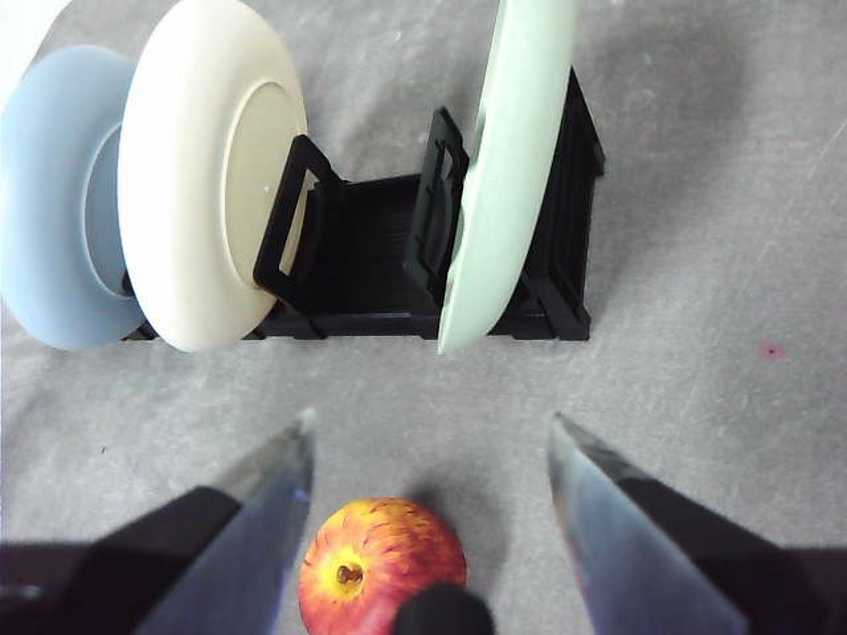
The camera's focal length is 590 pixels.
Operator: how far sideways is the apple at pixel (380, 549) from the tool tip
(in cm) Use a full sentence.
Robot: Measured left/right from the fingertips, the apple at pixel (380, 549) sits 2.2 centimeters to the left.
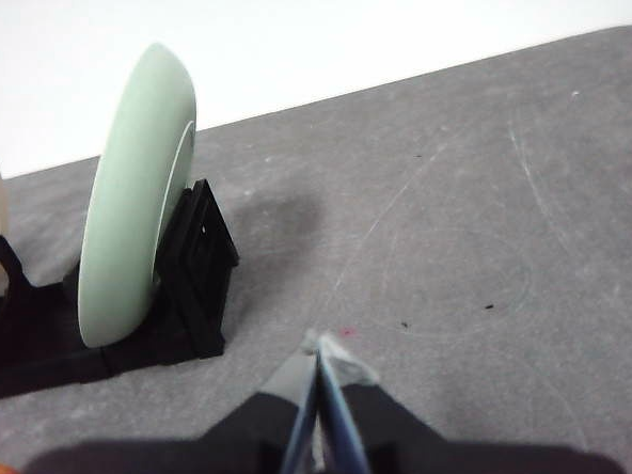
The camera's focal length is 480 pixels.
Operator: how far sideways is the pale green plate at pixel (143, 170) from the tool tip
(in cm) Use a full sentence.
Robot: Measured left/right from the fingertips, the pale green plate at pixel (143, 170) sits 8.6 centimeters to the left.
